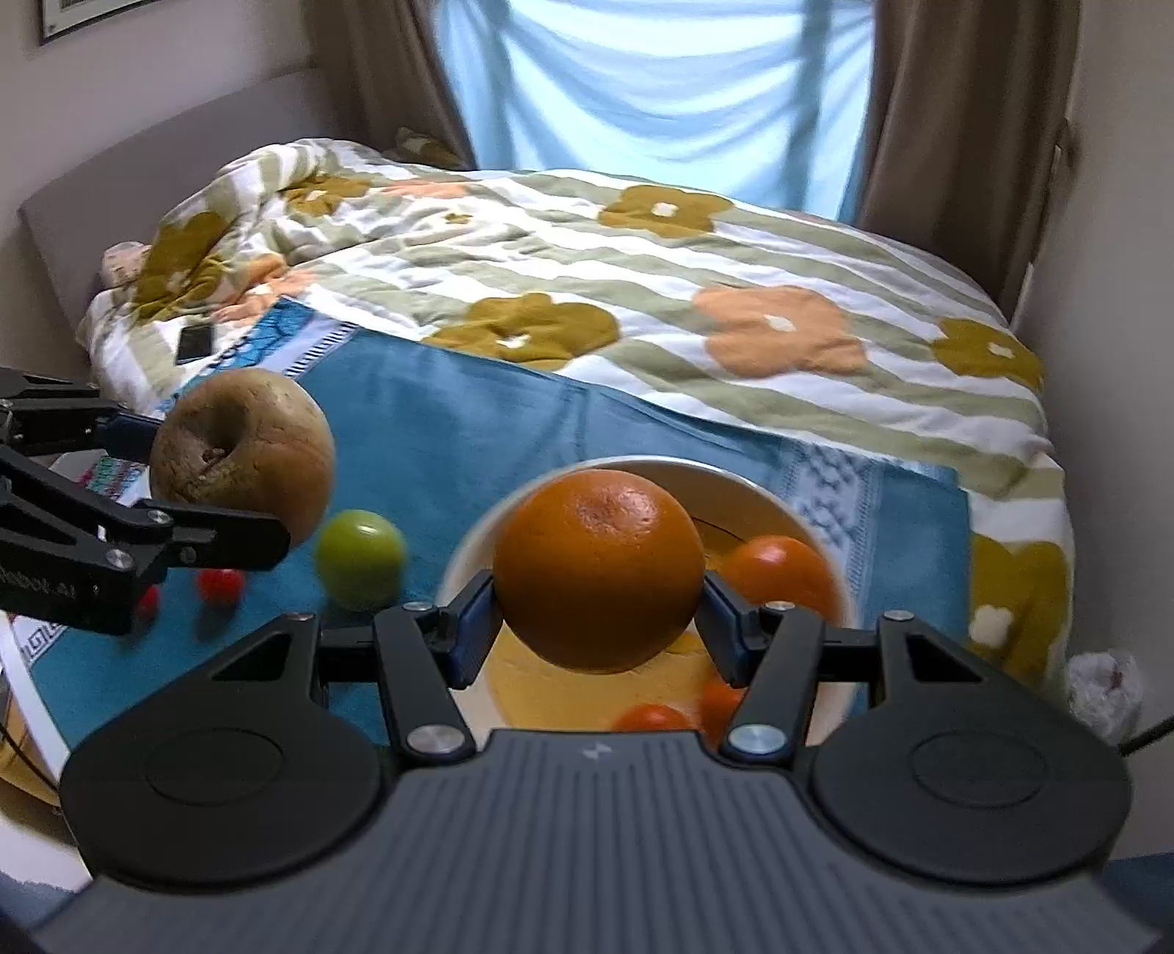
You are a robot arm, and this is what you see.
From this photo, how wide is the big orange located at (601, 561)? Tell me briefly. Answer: Best guess: 1.9 inches.
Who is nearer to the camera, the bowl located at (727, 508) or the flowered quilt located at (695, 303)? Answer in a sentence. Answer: The nearer one is the bowl.
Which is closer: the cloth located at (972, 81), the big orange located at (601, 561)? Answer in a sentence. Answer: The big orange is closer.
